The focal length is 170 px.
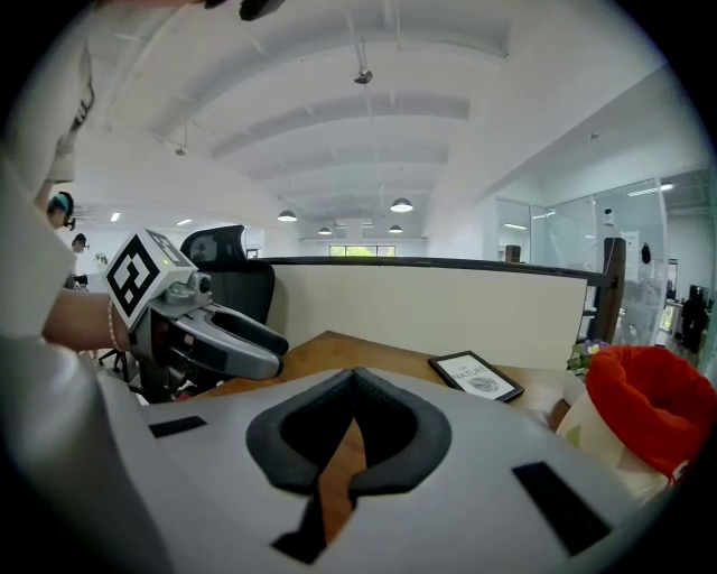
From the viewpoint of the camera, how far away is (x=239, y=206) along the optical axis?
401.0 centimetres

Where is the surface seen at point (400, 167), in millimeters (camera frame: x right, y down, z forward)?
(1089, -2905, 3670)

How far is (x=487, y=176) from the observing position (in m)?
1.903

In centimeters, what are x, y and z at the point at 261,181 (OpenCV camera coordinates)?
(-274.5, -296.2, 405.1)

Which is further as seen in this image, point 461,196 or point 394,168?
point 394,168

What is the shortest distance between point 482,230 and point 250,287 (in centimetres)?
357.3

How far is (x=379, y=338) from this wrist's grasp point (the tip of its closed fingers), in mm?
519

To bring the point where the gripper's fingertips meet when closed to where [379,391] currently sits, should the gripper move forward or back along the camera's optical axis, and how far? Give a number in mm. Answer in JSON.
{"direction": "back", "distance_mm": 29}

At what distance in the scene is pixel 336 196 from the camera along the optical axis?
508.4 centimetres

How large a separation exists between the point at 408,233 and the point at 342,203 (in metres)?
2.530

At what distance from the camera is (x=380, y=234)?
5880 millimetres

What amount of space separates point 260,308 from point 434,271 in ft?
2.046

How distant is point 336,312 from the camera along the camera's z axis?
0.622 metres

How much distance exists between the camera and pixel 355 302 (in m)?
0.605

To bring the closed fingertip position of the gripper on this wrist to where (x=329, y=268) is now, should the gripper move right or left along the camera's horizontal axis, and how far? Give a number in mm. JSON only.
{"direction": "left", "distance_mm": 93}

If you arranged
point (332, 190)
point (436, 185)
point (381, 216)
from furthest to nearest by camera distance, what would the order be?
point (381, 216) > point (332, 190) > point (436, 185)

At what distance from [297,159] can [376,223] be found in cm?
336.0

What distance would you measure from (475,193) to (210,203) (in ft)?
19.145

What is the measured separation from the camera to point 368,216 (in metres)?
6.145

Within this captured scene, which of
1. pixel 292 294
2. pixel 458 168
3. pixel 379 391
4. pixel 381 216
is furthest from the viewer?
pixel 381 216

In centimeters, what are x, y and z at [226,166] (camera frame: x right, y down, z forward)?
(-332.6, -300.4, 315.6)

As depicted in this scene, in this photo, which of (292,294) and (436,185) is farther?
(436,185)

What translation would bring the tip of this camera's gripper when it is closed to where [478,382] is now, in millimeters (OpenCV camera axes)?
(285, 173, 197)

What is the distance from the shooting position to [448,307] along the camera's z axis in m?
0.552

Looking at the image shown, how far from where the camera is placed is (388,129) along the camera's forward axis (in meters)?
2.568

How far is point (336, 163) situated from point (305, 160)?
77.1 cm
